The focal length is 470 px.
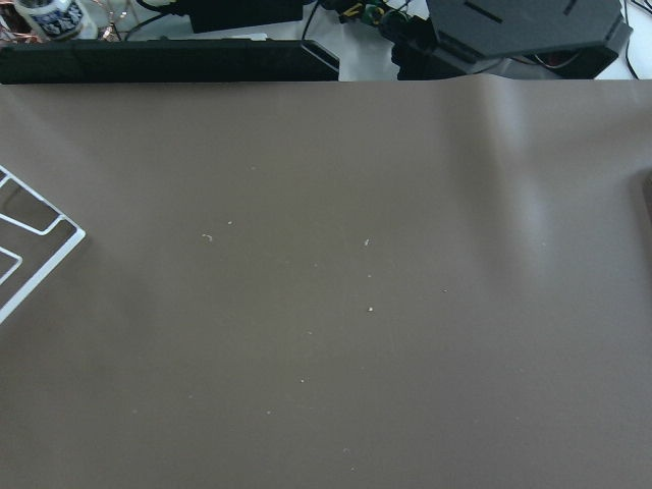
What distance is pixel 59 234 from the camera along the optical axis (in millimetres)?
486

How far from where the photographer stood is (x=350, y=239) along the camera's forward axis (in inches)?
19.73

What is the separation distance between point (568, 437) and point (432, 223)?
246 mm

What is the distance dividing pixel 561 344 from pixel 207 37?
2.028ft

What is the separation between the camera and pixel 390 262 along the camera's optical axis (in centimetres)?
49.5

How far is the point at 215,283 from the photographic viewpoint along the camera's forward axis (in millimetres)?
479

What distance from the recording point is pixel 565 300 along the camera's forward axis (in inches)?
19.39

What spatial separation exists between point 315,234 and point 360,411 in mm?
181

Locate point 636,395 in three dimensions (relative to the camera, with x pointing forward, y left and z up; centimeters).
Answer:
(46.6, -30.6, -14.7)

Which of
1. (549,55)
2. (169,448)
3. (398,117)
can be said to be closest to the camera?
(169,448)

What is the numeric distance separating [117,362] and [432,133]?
41.1 cm

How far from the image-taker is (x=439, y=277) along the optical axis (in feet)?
1.62

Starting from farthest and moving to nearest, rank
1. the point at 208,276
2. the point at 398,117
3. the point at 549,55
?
the point at 549,55 → the point at 398,117 → the point at 208,276

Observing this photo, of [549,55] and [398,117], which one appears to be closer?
[398,117]

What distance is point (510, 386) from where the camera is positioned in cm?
46.3

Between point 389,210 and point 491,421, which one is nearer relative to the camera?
point 491,421

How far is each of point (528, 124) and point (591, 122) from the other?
78mm

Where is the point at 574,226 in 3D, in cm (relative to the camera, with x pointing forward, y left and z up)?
(51.8, -27.1, 2.2)

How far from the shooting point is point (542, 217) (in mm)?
520

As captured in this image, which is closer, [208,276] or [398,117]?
[208,276]

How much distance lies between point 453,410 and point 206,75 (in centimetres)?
44.9

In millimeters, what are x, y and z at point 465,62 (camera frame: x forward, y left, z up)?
(567, -166, 221)

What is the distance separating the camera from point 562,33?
57.6 centimetres
